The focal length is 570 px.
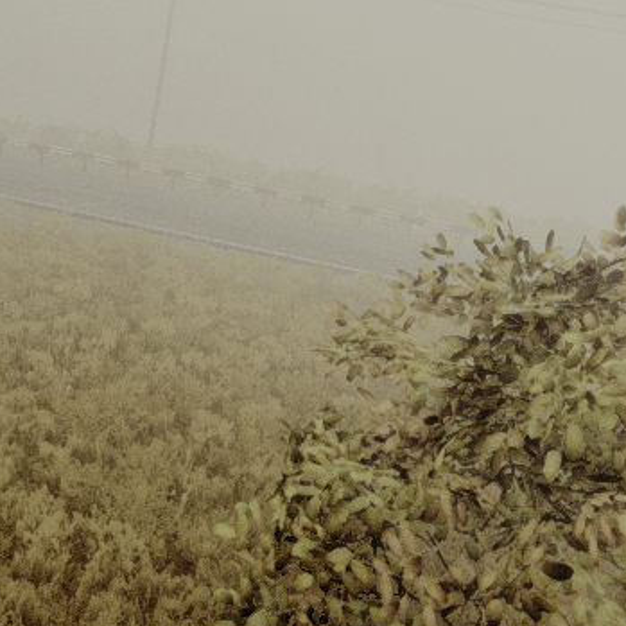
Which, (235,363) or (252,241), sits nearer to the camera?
(235,363)

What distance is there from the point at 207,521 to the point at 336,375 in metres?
3.60

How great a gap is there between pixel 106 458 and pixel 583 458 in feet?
15.7

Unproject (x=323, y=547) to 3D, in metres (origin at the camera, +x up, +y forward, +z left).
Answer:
(-1.52, 3.93, -0.04)

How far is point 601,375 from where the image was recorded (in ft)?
10.7

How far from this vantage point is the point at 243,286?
1303cm

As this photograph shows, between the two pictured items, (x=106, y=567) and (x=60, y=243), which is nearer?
(x=106, y=567)

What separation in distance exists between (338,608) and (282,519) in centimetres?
69

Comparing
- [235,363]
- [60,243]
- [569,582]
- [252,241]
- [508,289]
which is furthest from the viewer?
[252,241]

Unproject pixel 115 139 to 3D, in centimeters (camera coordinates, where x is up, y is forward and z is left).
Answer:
(844, 2610, 956)

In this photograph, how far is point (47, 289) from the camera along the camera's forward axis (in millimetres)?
10556

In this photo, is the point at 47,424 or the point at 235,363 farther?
the point at 235,363

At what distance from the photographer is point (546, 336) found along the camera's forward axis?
4239mm

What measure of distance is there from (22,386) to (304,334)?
498 centimetres

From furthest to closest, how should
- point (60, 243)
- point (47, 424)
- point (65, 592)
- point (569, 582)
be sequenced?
point (60, 243) > point (47, 424) > point (65, 592) > point (569, 582)

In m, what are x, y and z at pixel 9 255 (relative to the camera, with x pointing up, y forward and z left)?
(1.17, 10.85, 6.18)

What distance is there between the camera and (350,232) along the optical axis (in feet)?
71.2

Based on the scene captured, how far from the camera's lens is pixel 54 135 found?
25418mm

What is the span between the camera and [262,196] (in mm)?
25782

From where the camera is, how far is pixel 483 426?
12.7ft
